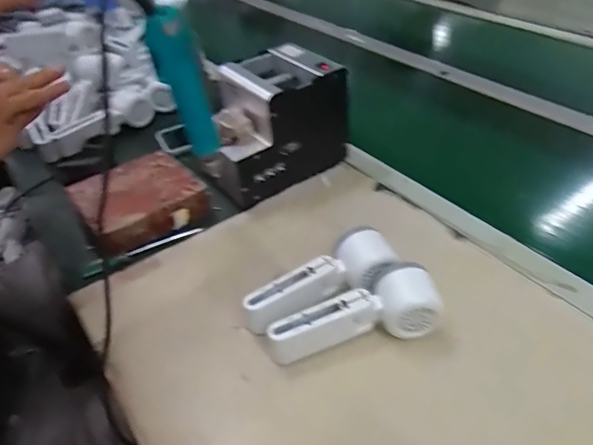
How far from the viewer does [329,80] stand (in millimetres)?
583

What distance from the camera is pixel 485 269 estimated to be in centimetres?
51.3

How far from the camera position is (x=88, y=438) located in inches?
20.94

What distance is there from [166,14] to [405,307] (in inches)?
13.60

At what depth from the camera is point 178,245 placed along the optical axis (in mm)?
575

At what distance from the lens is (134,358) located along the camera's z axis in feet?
1.464

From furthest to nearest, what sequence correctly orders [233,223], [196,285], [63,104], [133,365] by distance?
[63,104] → [233,223] → [196,285] → [133,365]

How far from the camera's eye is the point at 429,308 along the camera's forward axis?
16.89 inches

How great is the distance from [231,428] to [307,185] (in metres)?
0.343

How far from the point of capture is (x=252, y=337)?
47.0 cm

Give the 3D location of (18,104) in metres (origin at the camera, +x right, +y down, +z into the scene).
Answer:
(-0.284, -0.121, 0.477)

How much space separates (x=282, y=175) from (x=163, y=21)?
0.252m

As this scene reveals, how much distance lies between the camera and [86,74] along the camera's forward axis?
2.661ft

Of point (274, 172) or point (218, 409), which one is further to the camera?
point (274, 172)

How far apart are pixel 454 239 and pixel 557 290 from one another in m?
0.120

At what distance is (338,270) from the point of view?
48.1cm

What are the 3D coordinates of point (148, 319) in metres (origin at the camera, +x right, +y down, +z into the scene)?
(-0.153, 0.101, 0.484)

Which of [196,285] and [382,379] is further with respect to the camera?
[196,285]

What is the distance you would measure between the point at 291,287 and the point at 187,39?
26.2cm

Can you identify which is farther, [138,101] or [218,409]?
[138,101]

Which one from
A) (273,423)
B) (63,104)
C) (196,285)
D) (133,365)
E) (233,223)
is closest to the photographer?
(273,423)

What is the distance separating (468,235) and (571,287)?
0.120 metres

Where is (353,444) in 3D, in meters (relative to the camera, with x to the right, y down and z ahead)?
(0.046, 0.180, 0.379)
